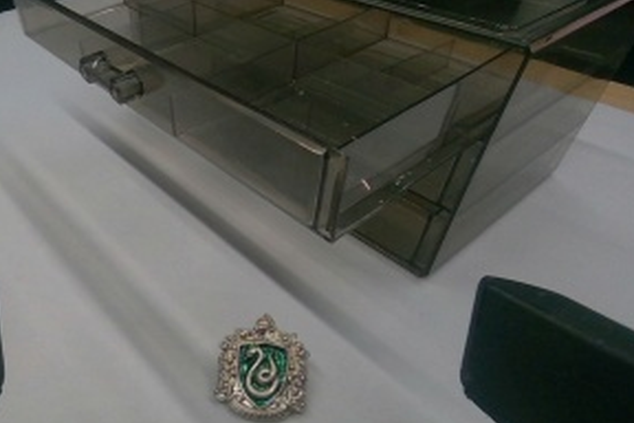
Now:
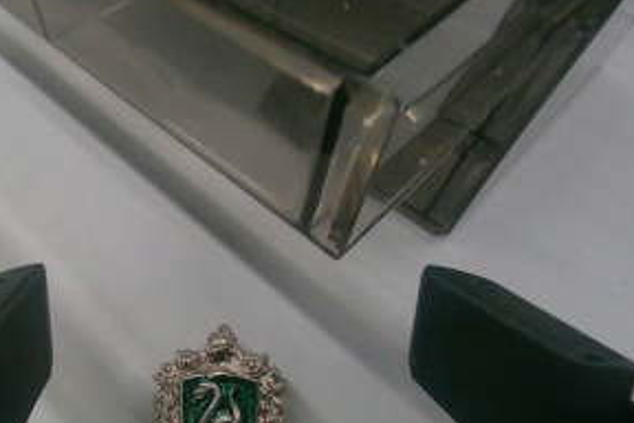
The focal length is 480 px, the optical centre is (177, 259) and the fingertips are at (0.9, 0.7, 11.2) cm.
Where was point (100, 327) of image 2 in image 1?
[181, 319]
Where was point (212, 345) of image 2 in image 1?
[259, 324]
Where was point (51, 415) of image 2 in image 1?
[148, 368]
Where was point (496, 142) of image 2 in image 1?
[449, 209]
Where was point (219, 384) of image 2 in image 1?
[262, 349]
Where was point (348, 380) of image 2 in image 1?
[352, 361]
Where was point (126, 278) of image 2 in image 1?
[200, 291]
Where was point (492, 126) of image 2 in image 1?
[445, 198]
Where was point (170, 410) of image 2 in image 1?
[229, 365]
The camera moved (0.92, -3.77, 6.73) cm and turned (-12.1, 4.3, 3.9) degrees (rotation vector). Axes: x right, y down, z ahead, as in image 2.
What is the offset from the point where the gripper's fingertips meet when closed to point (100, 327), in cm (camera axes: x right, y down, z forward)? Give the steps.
In image 1: (181, 319)
Lens distortion: small
Corrected for the turn = (181, 319) rotated by (12.1, -4.3, -3.9) degrees = (145, 218)
Disparity in y = 218 - 327 = -109 px
Pixels from centre = 218 - 259 = -41 px
Depth = (focal length · move down - pixels from centre · move ahead) / disparity = (480 · (-3.77) - (-41) · 6.73) / (-109) = (-1809.6 - (-275.93)) / (-109) = -1533.67 / (-109) = 14.1 cm
Right of the camera = (x - centre x) · depth / focal length = (100 - 177) · 14.1 / 480 = -2.3 cm
Down from the camera = (y - centre y) · depth / focal length = (327 - 259) · 14.1 / 480 = 2.0 cm
From the fingertips = (right, down, depth) - fingertips = (-2.3, 2.0, 14.1) - (0.9, 0.7, 11.2) = (-3.2, 1.3, 2.9) cm
Would closing now pinch that exact spot? no
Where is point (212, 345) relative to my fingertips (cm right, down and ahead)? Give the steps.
In image 1: (259, 324)
Lens distortion: small
Corrected for the turn = (259, 324) rotated by (12.1, -4.3, -3.9) degrees = (223, 218)
Disparity in y = 218 - 345 = -127 px
Pixels from centre = 218 - 259 = -41 px
Depth = (focal length · move down - pixels from centre · move ahead) / disparity = (480 · (-3.77) - (-41) · 6.73) / (-127) = (-1809.6 - (-275.93)) / (-127) = -1533.67 / (-127) = 12.1 cm
Right of the camera = (x - centre x) · depth / focal length = (212 - 177) · 12.1 / 480 = 0.9 cm
Down from the camera = (y - centre y) · depth / focal length = (345 - 259) · 12.1 / 480 = 2.2 cm
From the fingertips = (right, down, depth) - fingertips = (0.9, 2.2, 12.1) - (0.9, 0.7, 11.2) = (0.0, 1.5, 0.9) cm
Would closing now pinch that exact spot? maybe
